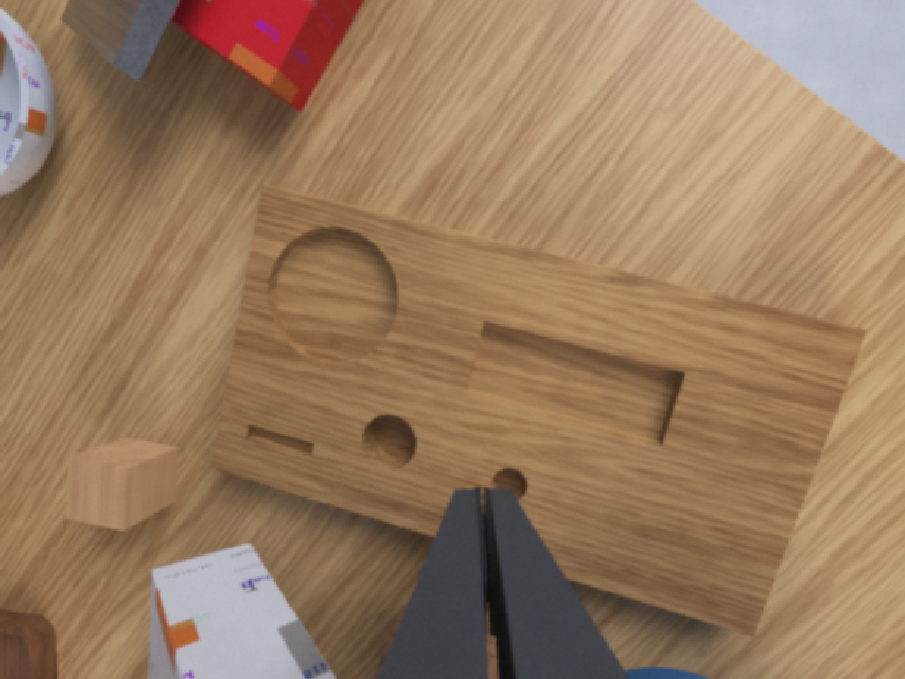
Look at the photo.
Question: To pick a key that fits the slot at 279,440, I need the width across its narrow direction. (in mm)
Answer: 6 mm.

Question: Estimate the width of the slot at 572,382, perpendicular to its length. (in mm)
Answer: 27 mm.

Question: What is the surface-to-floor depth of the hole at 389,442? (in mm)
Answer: 13 mm.

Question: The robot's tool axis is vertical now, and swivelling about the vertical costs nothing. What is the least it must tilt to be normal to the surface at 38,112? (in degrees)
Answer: 83°.

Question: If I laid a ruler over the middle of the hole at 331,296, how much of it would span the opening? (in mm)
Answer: 52 mm.

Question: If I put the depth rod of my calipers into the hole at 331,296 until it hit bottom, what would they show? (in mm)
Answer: 6 mm.

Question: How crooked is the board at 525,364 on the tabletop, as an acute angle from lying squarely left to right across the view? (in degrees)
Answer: 14°.

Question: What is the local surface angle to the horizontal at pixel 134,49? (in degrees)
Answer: 64°.

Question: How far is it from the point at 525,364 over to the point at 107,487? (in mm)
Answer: 172 mm.

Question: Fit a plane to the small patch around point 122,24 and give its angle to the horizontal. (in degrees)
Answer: 26°.

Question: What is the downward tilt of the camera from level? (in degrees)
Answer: 79°.

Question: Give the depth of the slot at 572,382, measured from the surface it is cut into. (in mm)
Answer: 6 mm.

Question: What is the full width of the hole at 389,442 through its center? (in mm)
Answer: 22 mm.

